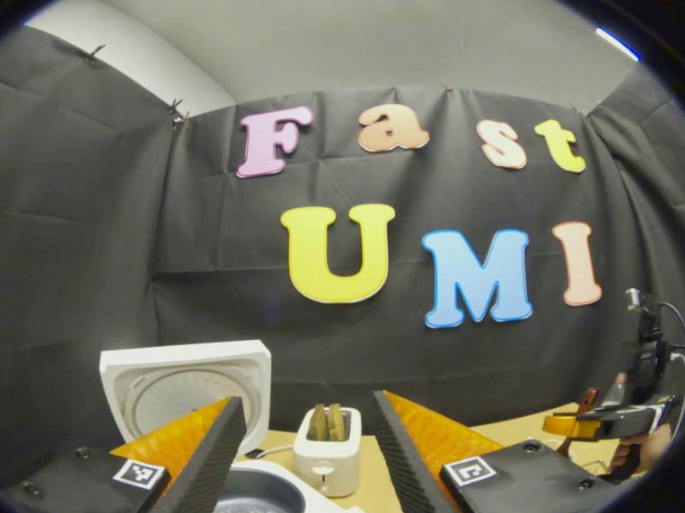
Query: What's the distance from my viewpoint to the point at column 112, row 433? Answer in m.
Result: Roughly 0.507 metres.
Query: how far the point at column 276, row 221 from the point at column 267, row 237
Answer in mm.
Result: Somewhere around 63 millimetres.
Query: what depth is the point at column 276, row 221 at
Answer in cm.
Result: Estimated at 91.1 centimetres.
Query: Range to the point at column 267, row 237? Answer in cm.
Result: It's 90.1 centimetres away.
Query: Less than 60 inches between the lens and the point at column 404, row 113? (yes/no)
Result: yes
